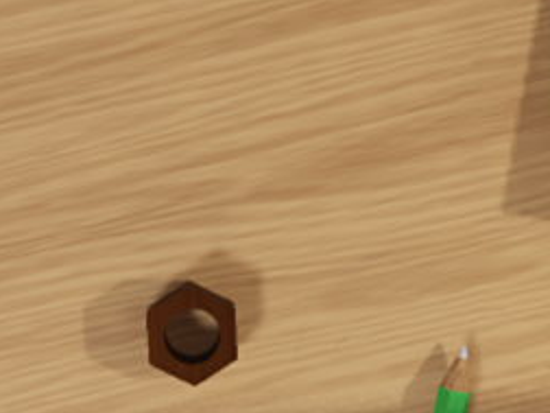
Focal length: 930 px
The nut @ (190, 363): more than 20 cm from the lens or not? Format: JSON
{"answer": true}
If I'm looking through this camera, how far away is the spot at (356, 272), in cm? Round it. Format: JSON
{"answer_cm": 28}
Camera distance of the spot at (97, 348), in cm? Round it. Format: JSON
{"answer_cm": 28}
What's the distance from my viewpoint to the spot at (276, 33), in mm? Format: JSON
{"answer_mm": 276}
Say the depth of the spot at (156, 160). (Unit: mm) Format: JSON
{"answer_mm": 275}
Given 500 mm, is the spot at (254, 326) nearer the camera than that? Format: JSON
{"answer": true}
